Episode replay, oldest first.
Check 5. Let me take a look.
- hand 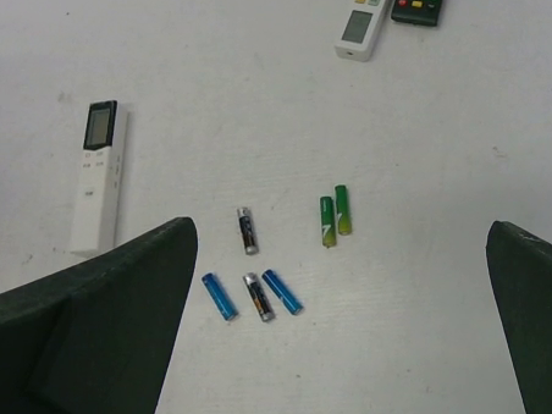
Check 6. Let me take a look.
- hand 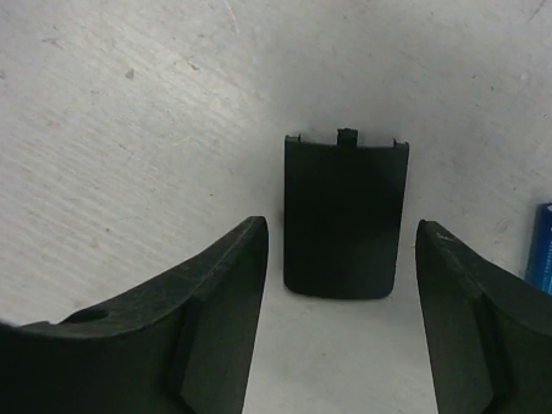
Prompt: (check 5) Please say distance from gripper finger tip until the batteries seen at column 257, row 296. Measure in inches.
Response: 10.8 in away.

